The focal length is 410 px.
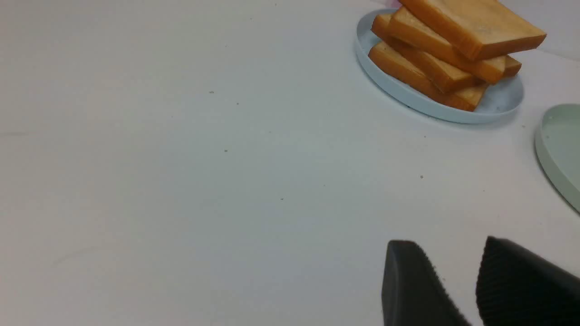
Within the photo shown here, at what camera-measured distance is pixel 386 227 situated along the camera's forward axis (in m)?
0.29

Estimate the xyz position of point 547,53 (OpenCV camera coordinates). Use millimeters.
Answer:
(350, -159, 567)

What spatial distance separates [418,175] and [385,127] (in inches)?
2.29

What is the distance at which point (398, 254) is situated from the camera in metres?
0.11

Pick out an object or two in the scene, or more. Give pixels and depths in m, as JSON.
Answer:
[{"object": "toast", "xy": [455, 41], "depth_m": 0.363}]

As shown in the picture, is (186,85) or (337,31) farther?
(337,31)

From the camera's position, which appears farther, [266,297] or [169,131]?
[169,131]

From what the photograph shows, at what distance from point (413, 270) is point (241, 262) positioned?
0.16 m

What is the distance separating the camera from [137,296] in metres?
0.21

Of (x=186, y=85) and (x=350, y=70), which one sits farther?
(x=350, y=70)

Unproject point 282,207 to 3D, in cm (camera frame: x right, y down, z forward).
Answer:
(-0.7, 2.7, 27.8)

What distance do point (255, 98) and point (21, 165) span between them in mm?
179

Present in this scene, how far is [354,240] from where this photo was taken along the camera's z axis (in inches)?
10.78

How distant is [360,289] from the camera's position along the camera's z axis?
0.25 metres

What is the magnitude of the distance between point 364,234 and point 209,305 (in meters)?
0.12

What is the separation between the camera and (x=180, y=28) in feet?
1.30

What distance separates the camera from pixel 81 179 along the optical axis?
9.91 inches

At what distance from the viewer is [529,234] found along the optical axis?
1.056 ft
